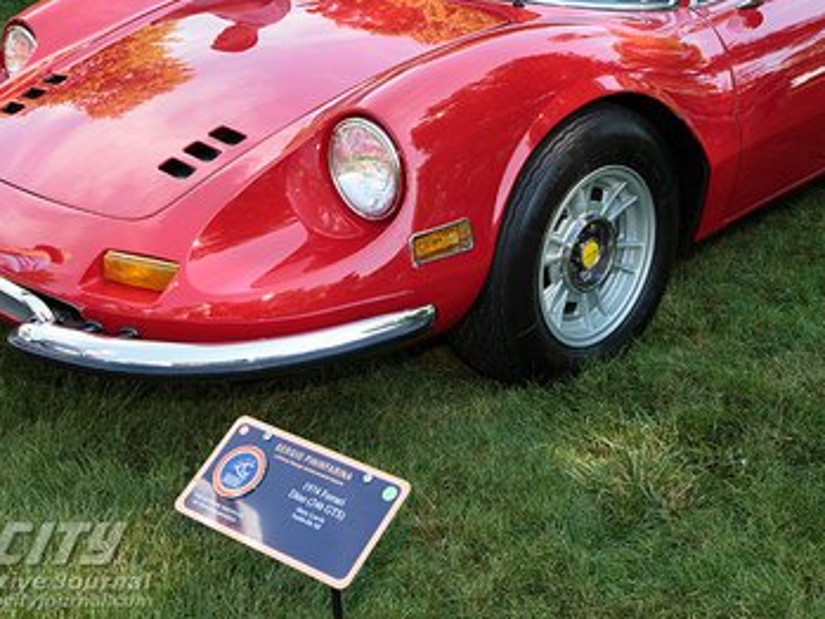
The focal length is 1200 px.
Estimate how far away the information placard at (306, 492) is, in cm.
186.3
